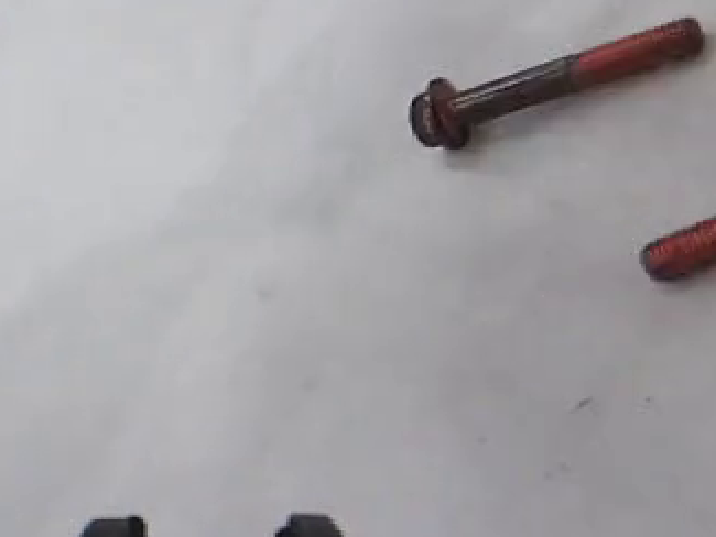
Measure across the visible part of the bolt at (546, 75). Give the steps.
Physical size ≈ 7.2 cm
Edge pixels: (412, 127), (691, 19)
Size in the image = √((691 - 412)² + (127 - 19)²) = 299 px
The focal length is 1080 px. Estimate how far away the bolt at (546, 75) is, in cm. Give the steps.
Depth = focal length · physical size / size in the image = 1080 · 7.2 / 299 = 26.0 cm
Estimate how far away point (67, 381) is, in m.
0.380
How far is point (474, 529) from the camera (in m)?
0.238
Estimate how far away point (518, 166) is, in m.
0.279
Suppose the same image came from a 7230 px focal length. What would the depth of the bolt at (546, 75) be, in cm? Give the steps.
Depth = focal length · physical size / size in the image = 7230 · 7.2 / 299 = 174.1 cm
